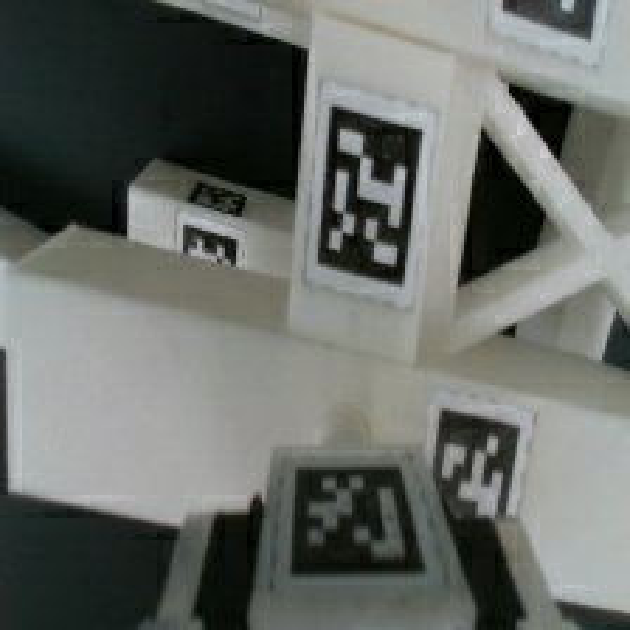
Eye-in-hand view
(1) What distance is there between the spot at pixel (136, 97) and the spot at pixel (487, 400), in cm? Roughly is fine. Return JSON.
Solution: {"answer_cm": 15}
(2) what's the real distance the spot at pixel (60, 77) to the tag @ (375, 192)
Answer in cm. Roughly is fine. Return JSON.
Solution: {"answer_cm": 15}
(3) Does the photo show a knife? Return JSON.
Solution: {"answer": false}
